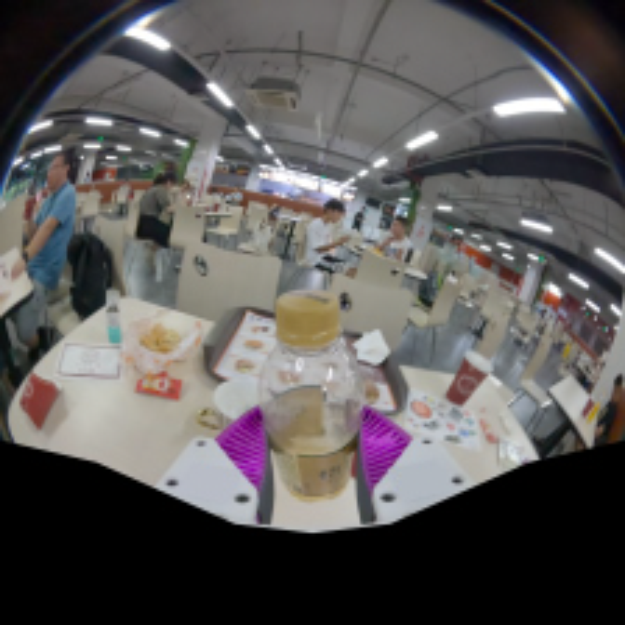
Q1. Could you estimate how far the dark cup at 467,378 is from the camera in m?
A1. 0.48 metres

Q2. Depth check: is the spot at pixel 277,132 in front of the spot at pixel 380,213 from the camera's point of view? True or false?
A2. true

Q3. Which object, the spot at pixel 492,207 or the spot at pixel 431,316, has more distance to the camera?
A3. the spot at pixel 492,207

